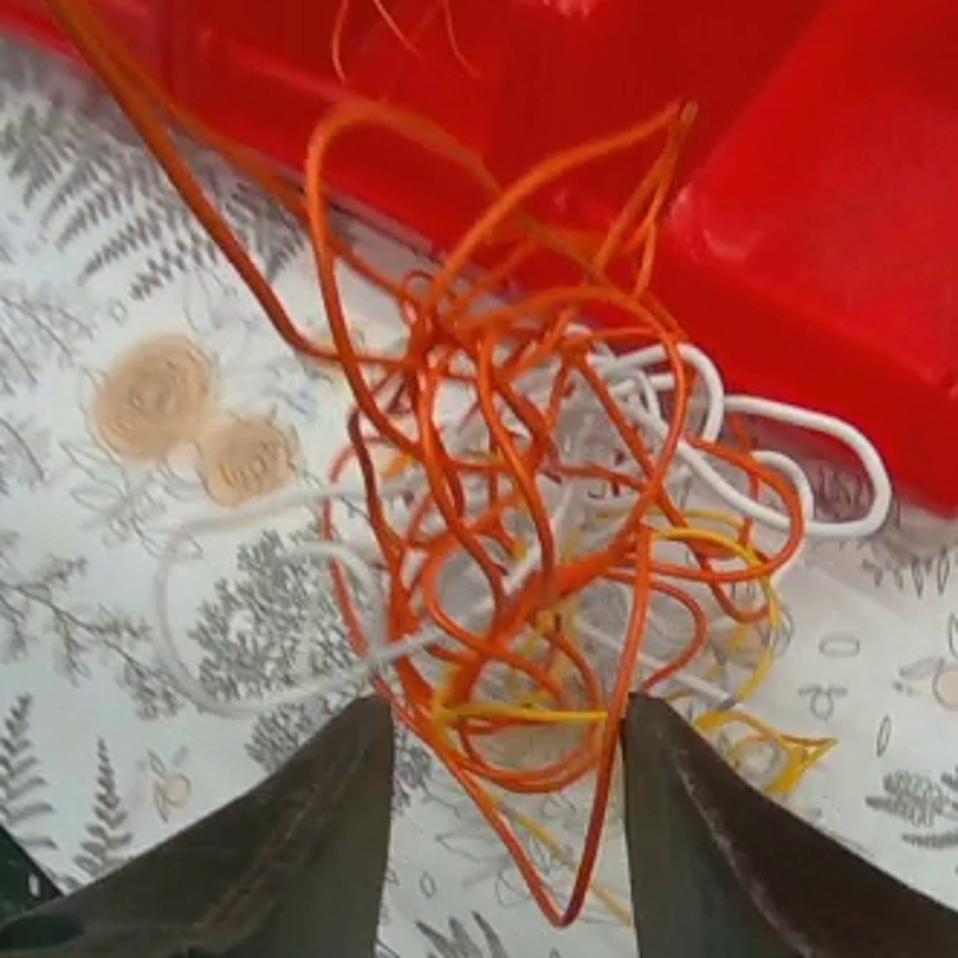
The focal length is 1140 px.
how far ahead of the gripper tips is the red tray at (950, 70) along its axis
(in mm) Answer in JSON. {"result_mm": 209}
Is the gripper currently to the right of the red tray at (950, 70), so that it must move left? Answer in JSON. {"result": false}
